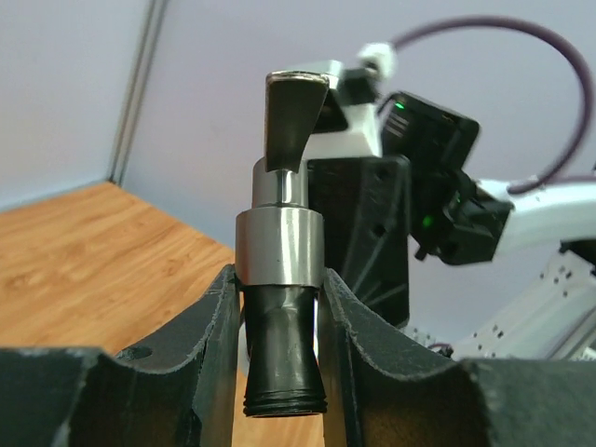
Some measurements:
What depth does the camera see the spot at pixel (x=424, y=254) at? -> I'd say 34.2 centimetres.
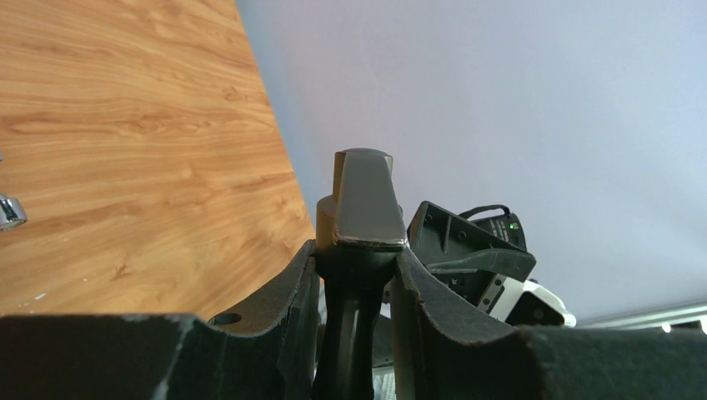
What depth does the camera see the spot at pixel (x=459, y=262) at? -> I'd say 25.2 centimetres.
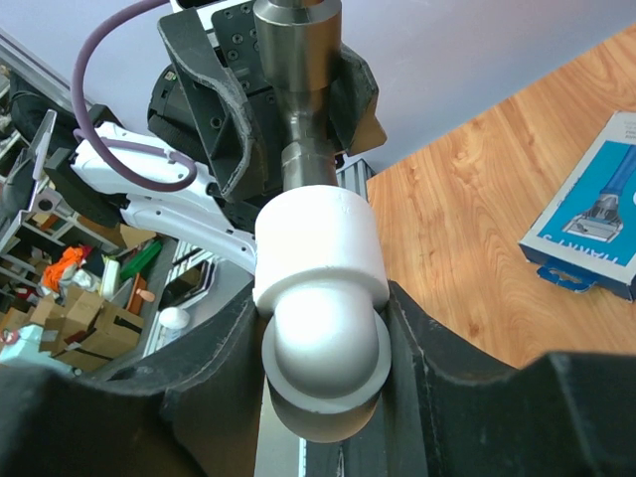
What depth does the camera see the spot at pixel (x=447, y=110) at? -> I'd say 71.4 centimetres.
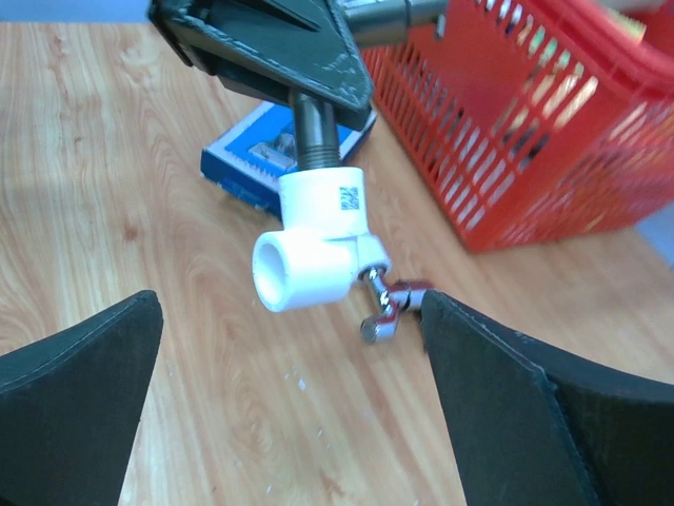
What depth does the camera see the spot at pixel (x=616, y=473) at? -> I'd say 6.6 centimetres.
